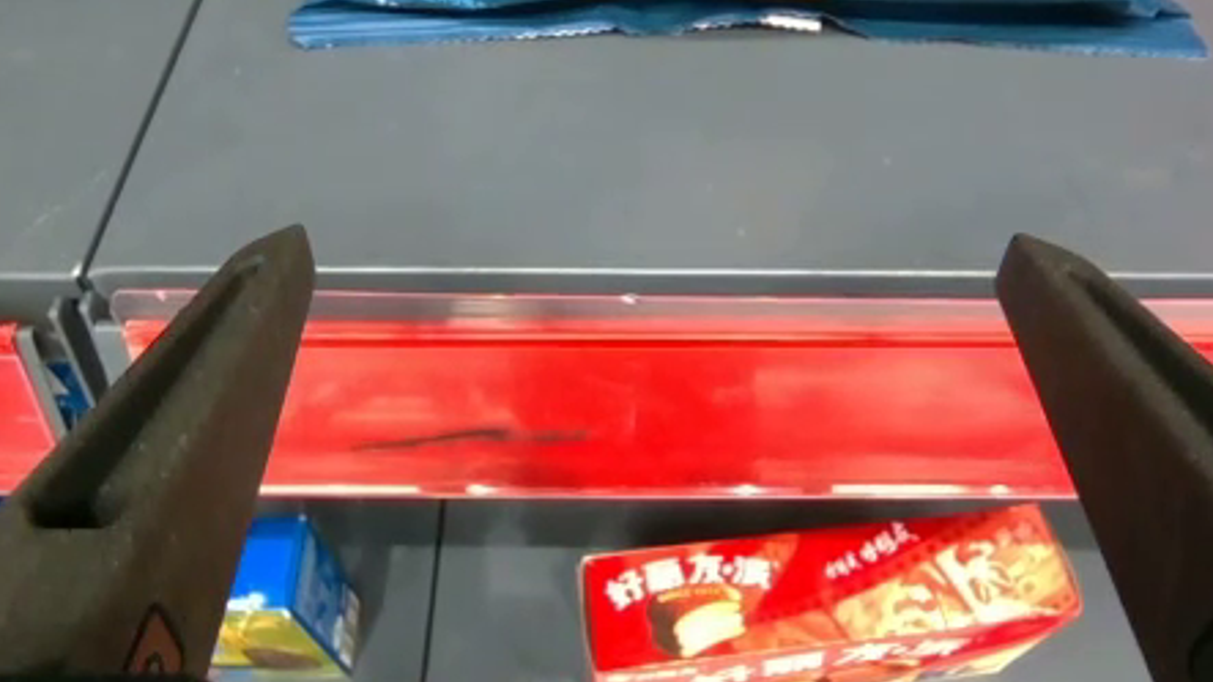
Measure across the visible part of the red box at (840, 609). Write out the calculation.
Real size ≈ 24.0 cm
Endpoints: (591, 641), (1074, 581)
Size in pixels = √((1074 - 591)² + (641 - 581)²) = 487 px
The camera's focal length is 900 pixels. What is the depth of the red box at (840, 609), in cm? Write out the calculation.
Depth = focal length × real size / size in pixels = 900 × 24.0 / 487 = 44.4 cm
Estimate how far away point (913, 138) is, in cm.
19.6
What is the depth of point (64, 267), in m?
0.176
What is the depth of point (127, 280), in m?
0.175
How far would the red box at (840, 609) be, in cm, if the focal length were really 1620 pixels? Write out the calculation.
Depth = focal length × real size / size in pixels = 1620 × 24.0 / 487 = 79.8 cm
